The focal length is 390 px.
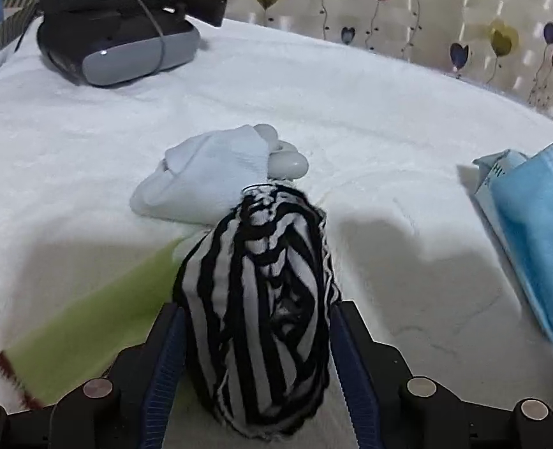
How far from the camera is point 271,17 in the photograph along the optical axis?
541 mm

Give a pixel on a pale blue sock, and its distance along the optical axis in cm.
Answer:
(212, 175), 18.6 cm

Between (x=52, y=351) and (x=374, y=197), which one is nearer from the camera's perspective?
(x=52, y=351)

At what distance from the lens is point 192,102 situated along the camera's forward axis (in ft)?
0.968

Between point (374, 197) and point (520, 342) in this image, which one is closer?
point (520, 342)

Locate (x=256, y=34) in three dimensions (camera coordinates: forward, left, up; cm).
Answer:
(41.4, 2.2, 21.7)

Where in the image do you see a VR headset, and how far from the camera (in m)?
[116,38], 0.263 m

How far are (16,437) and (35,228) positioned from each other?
148mm

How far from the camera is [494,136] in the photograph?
0.383 m

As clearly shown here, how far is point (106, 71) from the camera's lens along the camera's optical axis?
0.270 meters

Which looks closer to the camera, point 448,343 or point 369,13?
point 448,343

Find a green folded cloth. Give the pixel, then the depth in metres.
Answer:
(104, 320), 0.129 metres

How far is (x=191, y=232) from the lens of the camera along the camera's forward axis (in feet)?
0.673

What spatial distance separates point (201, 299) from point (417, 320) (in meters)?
0.130

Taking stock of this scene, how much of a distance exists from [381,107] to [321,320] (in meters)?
0.288

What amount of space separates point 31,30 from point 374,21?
53.0 cm

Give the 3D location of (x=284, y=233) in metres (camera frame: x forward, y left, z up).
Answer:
(0.123, -0.003, -0.003)

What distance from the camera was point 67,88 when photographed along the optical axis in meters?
0.278

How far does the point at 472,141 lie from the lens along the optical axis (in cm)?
35.7

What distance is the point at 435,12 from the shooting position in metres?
0.577
